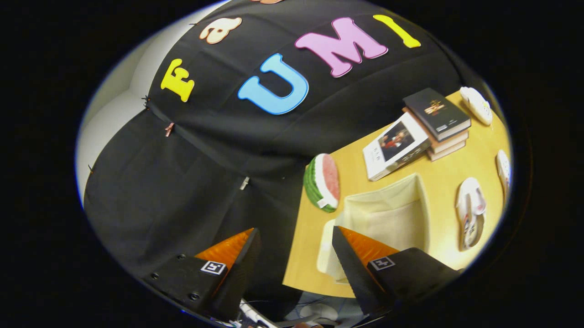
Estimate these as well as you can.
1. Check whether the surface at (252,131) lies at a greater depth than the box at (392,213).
yes
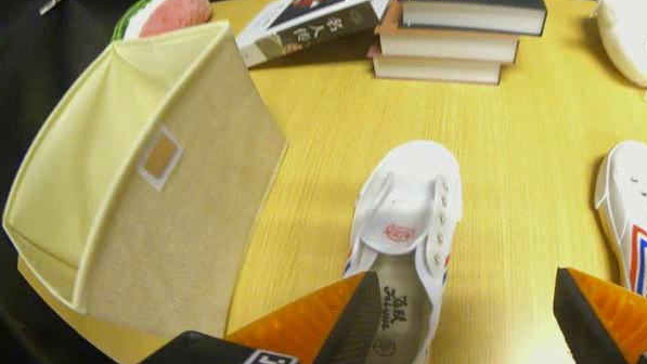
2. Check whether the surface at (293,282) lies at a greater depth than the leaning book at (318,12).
no
